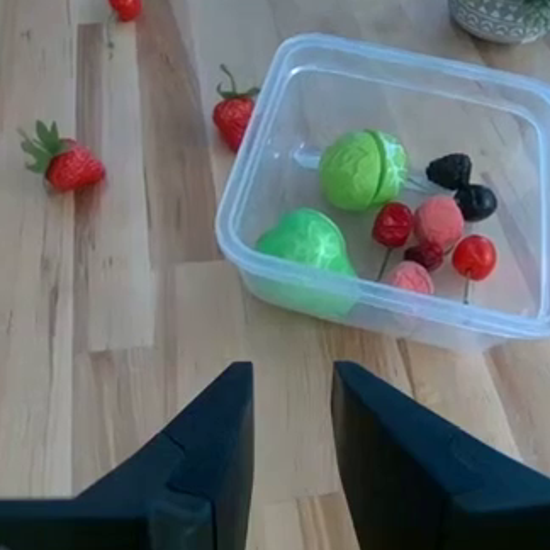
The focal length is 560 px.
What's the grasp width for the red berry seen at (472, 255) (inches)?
1.0 in
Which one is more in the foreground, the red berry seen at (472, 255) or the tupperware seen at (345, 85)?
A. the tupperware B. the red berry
B
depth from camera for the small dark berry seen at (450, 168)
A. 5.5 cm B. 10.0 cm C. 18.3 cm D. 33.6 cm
D
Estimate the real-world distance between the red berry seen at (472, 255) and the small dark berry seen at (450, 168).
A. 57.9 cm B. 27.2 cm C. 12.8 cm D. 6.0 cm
D
